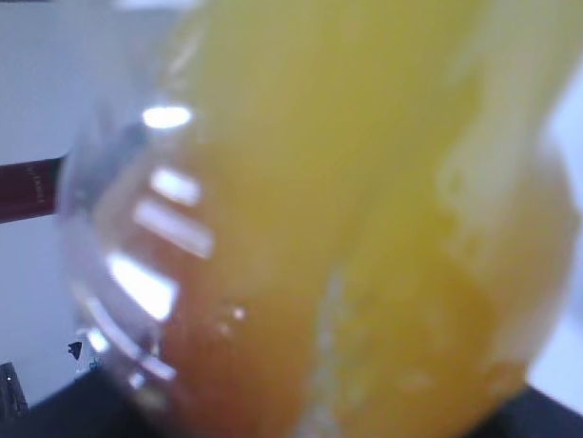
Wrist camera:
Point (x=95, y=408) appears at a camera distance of 2.8 in.
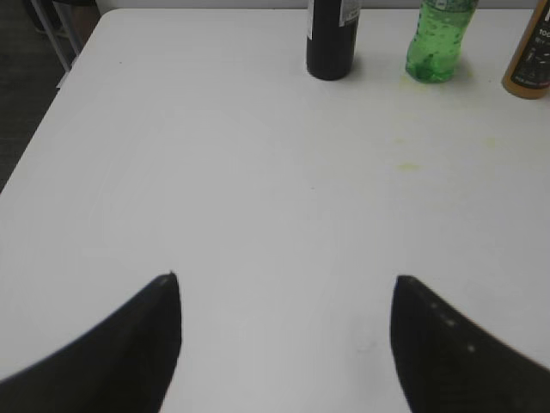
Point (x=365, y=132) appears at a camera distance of 20.2 in.
